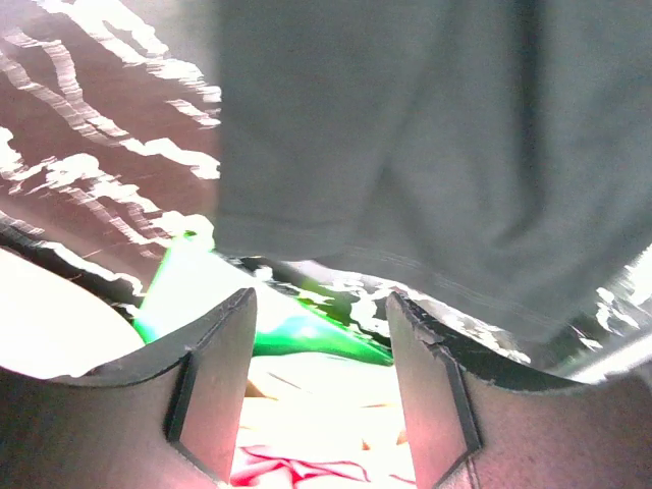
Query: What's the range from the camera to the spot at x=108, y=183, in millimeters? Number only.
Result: 262
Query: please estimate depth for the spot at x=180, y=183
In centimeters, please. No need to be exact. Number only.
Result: 25
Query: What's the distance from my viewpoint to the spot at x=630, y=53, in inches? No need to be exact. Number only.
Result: 7
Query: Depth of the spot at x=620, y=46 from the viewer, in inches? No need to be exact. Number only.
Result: 7
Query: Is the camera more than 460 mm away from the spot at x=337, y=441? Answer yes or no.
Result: no
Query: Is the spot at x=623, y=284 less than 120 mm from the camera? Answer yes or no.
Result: no
